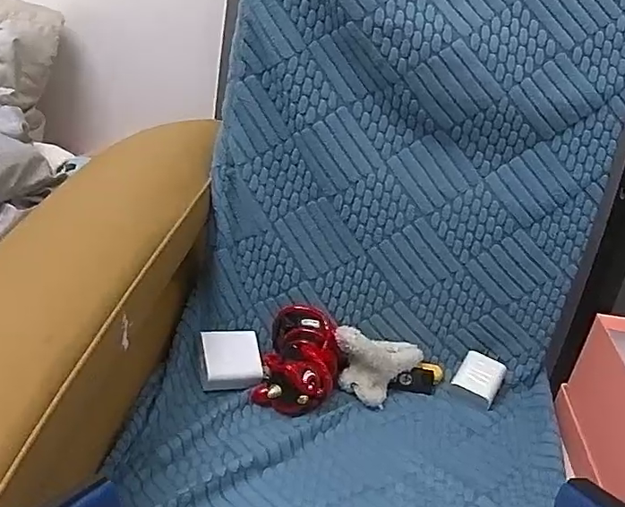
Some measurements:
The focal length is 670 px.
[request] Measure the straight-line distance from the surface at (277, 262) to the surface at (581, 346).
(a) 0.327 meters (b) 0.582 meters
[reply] (a) 0.327 meters
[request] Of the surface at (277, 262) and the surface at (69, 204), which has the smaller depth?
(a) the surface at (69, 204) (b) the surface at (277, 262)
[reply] (a) the surface at (69, 204)
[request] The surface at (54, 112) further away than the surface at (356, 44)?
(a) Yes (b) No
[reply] (a) Yes
